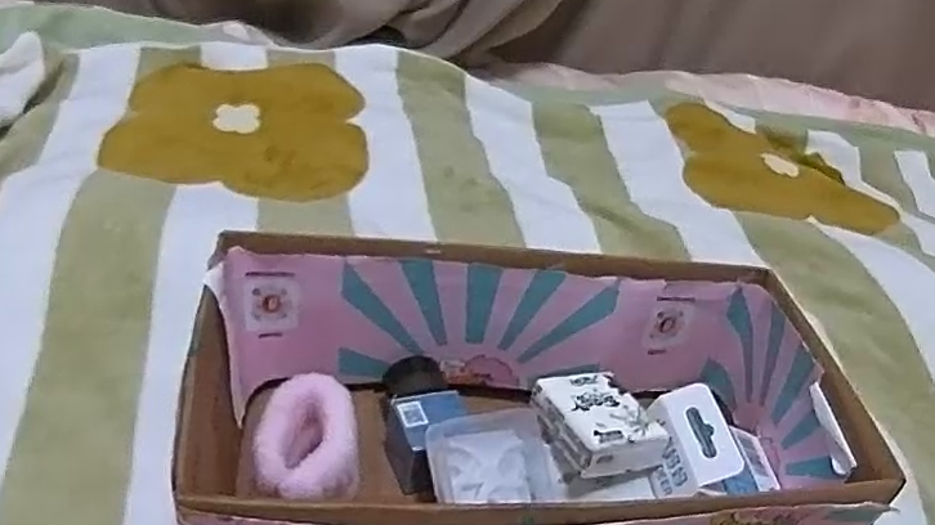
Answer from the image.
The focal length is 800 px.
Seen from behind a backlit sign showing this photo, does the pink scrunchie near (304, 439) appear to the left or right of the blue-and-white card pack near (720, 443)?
right
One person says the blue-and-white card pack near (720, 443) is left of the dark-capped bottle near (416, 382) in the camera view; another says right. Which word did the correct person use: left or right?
right
